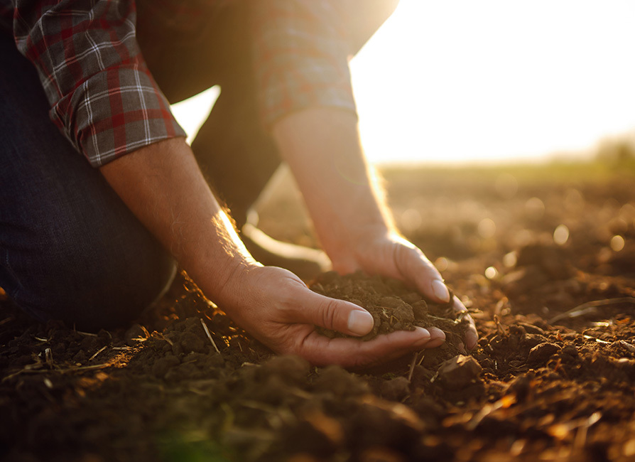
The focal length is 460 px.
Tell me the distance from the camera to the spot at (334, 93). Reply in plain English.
In camera coordinates, the spot at (334, 93) has a depth of 57.0 centimetres.

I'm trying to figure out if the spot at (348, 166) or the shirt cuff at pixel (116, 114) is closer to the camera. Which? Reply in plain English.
Depth-wise, of the spot at (348, 166) and the shirt cuff at pixel (116, 114), the nearer is the shirt cuff at pixel (116, 114).

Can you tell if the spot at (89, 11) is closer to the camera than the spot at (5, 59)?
yes

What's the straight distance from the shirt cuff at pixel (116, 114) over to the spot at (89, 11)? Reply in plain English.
The distance of the shirt cuff at pixel (116, 114) from the spot at (89, 11) is about 10.3 centimetres.

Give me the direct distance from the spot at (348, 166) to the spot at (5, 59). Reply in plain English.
As the crow flies, the spot at (348, 166) to the spot at (5, 59) is 41.4 centimetres.

